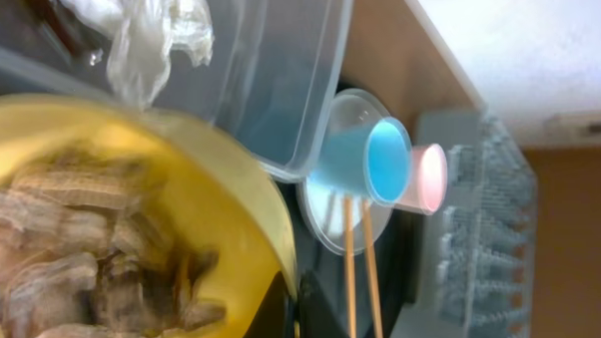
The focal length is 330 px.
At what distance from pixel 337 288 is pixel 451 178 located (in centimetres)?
25.2

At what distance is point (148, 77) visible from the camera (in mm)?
181

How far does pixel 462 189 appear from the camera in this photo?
478 mm

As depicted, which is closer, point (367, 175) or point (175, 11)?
point (175, 11)

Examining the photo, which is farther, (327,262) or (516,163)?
(516,163)

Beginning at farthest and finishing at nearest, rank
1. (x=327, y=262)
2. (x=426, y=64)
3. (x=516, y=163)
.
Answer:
1. (x=516, y=163)
2. (x=426, y=64)
3. (x=327, y=262)

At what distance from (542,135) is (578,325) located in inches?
19.61

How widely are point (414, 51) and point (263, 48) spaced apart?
35.0 cm

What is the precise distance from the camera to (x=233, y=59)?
0.28m

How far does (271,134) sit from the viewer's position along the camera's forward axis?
22.4cm

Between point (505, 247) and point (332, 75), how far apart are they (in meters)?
0.64

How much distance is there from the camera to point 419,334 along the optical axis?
0.46m

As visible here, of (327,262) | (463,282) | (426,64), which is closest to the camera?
(327,262)

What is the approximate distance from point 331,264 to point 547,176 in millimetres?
787

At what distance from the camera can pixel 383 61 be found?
46.3cm

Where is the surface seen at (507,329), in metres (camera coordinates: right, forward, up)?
(0.417, 0.642, -0.323)

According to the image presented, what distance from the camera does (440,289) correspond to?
45.9cm

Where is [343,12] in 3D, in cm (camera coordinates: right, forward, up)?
(3.0, 22.2, 10.7)

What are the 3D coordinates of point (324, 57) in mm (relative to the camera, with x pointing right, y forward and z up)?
(16, 216, 74)

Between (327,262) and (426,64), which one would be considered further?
(426,64)

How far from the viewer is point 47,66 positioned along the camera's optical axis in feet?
0.60

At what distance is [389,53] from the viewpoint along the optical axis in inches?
18.79

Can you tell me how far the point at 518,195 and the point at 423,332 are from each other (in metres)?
0.45
